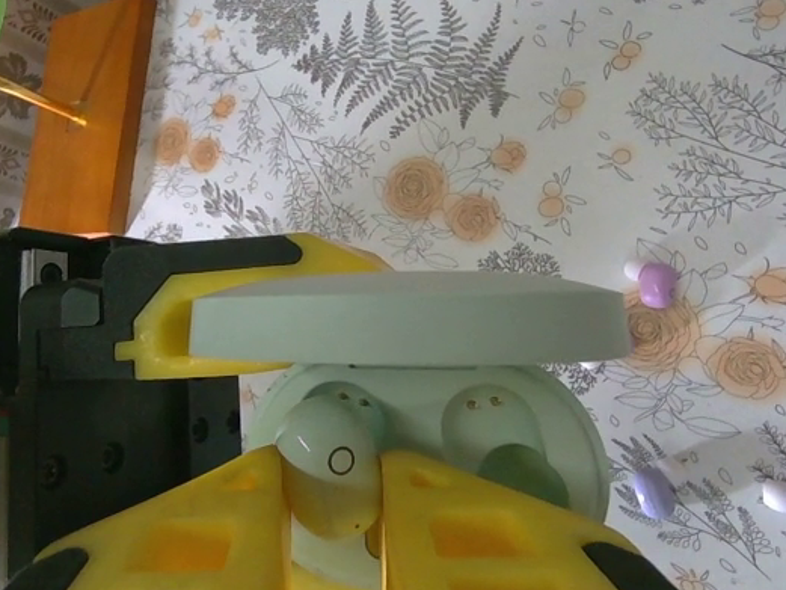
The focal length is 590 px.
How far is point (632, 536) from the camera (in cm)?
27.0
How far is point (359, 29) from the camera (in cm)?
39.9
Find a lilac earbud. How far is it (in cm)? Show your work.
Location: (658, 278)
Endpoints: (649, 306), (652, 263)
Apparent size = √((652 - 649)² + (306 - 263)²) = 43 px
Real size ≈ 2.0 cm
Distance = focal length × real size / apparent size = 590 × 2.0 / 43 = 27.4 cm
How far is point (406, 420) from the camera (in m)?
0.094
